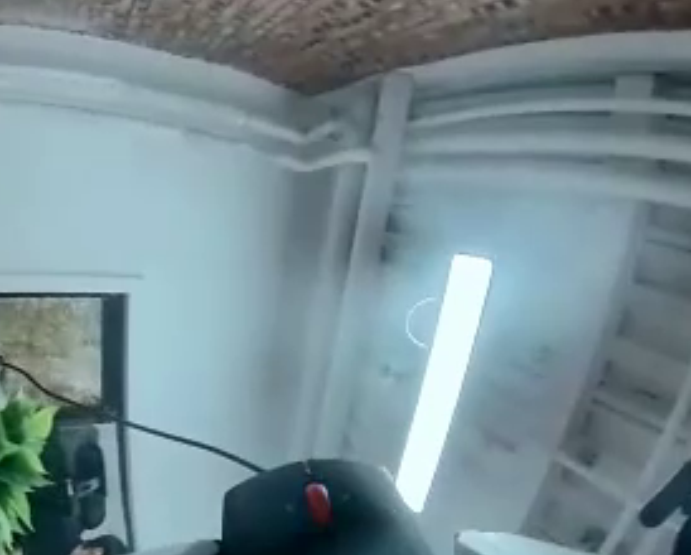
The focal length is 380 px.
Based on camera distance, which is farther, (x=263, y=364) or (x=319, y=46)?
(x=263, y=364)

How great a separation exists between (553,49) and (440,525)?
2.660 metres

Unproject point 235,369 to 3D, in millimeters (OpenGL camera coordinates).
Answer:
(-819, -667, -2695)

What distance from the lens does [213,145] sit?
2.244 metres

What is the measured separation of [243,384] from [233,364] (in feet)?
0.669

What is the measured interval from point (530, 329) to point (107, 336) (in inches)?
103.83

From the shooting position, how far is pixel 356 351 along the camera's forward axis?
7.871 ft

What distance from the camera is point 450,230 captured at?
2397mm

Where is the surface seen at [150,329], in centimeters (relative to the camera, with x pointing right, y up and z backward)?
(-125.4, -29.5, -226.3)

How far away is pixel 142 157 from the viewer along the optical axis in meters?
2.018

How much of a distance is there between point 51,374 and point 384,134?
2.611 meters

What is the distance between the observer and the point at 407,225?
2705mm

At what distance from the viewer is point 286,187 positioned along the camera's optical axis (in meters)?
2.601

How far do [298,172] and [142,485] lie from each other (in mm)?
2606

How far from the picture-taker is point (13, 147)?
159.1 centimetres

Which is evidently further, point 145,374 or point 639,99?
point 145,374

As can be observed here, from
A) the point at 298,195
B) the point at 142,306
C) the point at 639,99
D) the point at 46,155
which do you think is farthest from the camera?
the point at 298,195

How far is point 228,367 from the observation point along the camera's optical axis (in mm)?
2656

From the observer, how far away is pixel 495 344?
204.2cm

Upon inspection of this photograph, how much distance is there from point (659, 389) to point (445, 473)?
1353 mm

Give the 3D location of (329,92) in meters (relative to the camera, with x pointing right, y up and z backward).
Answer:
(-0.102, 1.229, -2.489)

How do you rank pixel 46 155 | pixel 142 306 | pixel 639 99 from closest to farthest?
pixel 639 99 → pixel 46 155 → pixel 142 306

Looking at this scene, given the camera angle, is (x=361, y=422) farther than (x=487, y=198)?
Yes
